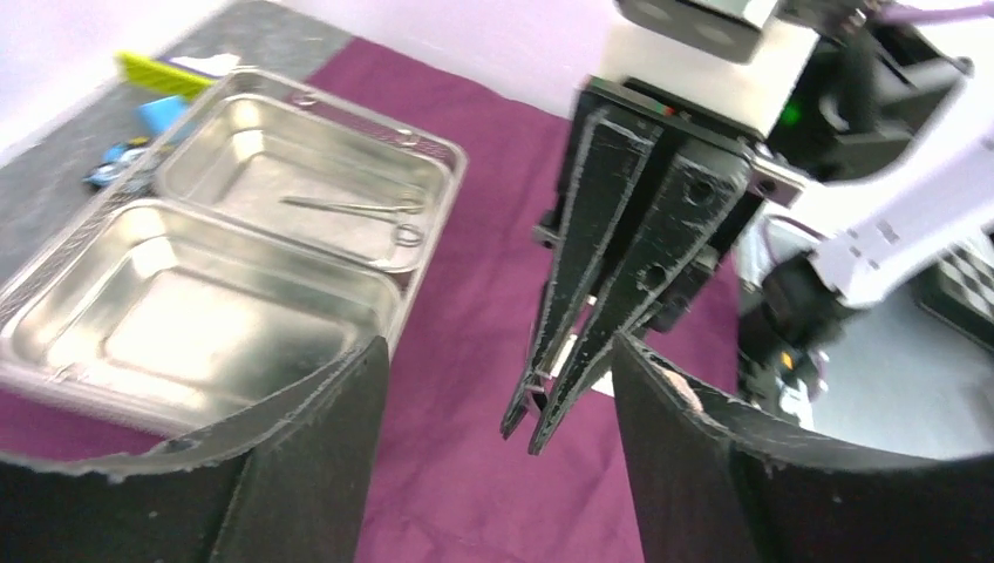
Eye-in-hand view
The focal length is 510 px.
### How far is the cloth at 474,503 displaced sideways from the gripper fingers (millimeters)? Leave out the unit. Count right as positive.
-23

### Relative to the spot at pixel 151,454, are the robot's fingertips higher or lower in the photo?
higher

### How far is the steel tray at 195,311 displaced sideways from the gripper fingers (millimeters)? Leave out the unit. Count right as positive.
-254

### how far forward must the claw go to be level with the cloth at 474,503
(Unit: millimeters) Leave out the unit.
41

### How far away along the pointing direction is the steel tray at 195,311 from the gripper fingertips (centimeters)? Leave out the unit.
17

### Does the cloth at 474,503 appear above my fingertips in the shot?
no

